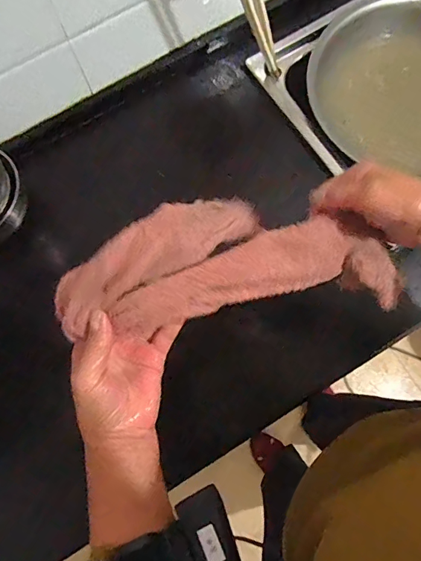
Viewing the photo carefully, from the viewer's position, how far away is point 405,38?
29.18 inches

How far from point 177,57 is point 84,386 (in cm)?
57.4

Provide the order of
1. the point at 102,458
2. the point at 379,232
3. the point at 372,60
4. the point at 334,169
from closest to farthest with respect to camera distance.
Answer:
the point at 102,458 → the point at 379,232 → the point at 334,169 → the point at 372,60

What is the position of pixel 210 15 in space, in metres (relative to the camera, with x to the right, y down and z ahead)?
(0.001, -0.465, 0.757)

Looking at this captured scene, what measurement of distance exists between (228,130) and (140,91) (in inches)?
6.65

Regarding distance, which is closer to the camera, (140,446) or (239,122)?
(140,446)

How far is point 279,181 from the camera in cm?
83.0

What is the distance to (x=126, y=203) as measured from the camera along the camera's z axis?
0.839 metres

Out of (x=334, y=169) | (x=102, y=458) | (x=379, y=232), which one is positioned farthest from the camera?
(x=334, y=169)

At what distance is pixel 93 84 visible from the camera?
0.666 meters

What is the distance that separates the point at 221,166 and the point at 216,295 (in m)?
0.520

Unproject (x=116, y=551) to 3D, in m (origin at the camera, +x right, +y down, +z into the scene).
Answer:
(-0.067, 0.193, 0.307)

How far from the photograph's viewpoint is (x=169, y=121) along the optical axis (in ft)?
2.539

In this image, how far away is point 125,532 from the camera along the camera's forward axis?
313mm

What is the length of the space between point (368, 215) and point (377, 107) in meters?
0.536

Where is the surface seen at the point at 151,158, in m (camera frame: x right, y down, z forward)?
(-0.112, -0.230, 0.811)

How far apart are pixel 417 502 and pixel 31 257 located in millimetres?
732

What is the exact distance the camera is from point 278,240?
1.234 ft

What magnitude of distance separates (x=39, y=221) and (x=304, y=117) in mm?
496

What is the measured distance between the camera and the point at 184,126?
781mm

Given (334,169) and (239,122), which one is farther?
(239,122)

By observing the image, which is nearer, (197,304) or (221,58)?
(197,304)

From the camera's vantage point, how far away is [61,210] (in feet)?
2.630
